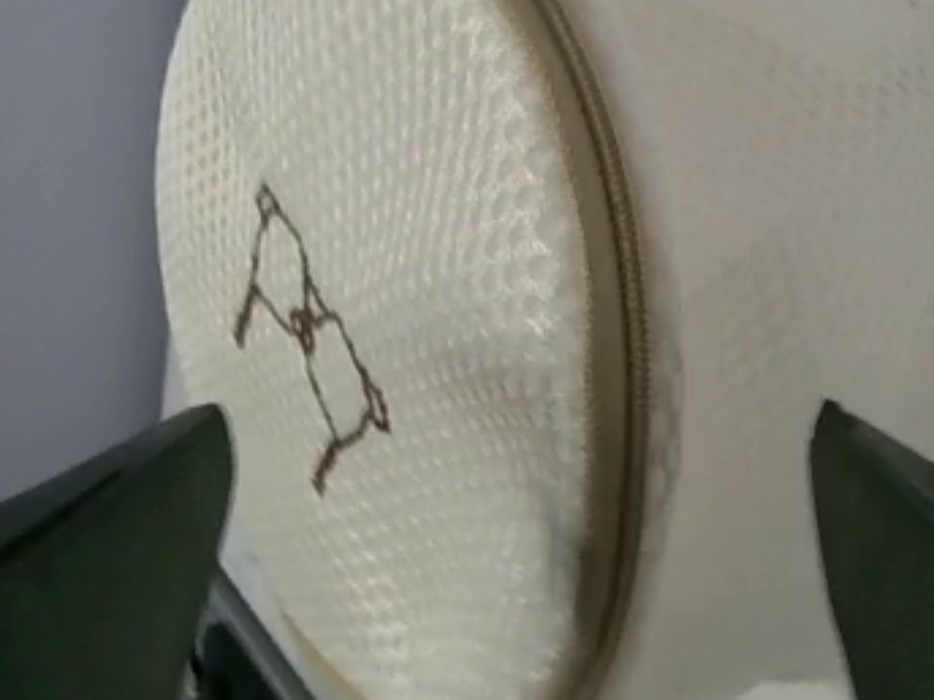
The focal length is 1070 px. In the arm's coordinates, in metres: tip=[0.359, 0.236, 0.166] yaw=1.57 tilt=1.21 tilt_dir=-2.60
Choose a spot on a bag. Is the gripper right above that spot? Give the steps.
Bag: at (750, 307)
Going straight down, the gripper lands at: (516, 433)
Error right in the picture ≈ 0.023 m
Error up in the picture ≈ 0.017 m
Picture right, in the arm's axes = (cos(yaw), sin(yaw)) = (cos(1.57), sin(1.57)) = (0.001, 1.000)
Picture up, in the arm's axes = (-sin(yaw), cos(yaw)) = (-1.000, 0.001)
Move = error right × picture right + error up × picture up = 0.023 × (0.001, 1.000) + 0.017 × (-1.000, 0.001) = (-0.017, 0.023) m
New position = tip + move = (0.359, 0.236) + (-0.017, 0.023) = (0.342, 0.259) m
Distance to move = √((-0.017)² + 0.023²) = 0.029 m
Lined up (within 0.02 m)? 0.029 ≥ 0.02, so no
